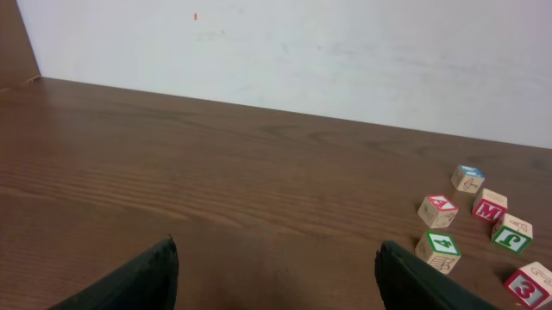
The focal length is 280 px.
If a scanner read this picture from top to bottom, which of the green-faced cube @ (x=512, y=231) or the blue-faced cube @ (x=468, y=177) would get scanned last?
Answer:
the green-faced cube
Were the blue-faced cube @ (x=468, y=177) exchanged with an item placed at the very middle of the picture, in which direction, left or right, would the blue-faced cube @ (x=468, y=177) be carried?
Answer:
left
